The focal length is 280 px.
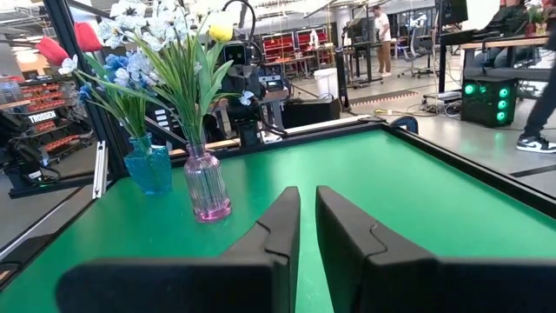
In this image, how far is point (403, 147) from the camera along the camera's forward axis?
63.1 centimetres

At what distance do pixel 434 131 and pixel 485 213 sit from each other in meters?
3.04

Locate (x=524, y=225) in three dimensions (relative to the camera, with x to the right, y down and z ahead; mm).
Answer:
(300, 86, 339)

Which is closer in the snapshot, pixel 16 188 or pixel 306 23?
pixel 16 188

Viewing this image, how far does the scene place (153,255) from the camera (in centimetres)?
40.2

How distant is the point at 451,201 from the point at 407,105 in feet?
12.59

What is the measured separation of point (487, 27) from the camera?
320.8 centimetres

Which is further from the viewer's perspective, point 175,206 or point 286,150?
point 286,150

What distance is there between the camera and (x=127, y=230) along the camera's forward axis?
48.0 cm

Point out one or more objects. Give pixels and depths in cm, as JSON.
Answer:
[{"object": "ribbed violet vase", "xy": [207, 188], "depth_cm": 45.6}, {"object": "blue vase", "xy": [148, 169], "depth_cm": 57.2}]

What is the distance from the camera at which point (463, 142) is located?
2.64 metres

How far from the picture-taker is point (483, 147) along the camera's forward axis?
2.45 m

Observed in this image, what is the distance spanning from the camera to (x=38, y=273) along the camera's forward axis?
15.92 inches

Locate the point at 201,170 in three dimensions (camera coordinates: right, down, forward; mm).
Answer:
(-120, 25, 448)

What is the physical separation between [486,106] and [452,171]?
10.388ft

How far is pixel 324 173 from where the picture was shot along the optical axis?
56.9 centimetres

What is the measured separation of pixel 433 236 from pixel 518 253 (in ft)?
0.26

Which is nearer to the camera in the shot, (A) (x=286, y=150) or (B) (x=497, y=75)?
(A) (x=286, y=150)
